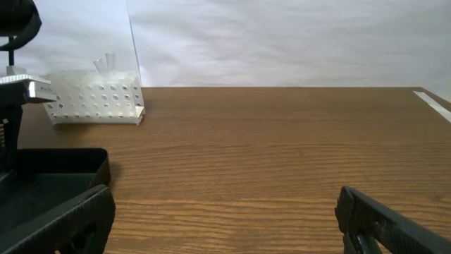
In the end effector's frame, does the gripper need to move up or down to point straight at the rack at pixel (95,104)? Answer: down
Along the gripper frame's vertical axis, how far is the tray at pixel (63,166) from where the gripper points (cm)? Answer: 13.7 cm down
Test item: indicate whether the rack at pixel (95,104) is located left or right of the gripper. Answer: left
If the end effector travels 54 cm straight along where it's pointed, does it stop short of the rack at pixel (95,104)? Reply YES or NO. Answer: NO
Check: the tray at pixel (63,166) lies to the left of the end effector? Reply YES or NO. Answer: YES
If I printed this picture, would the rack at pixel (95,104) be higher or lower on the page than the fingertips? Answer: higher
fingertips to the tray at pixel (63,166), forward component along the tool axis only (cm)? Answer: 19.7 cm
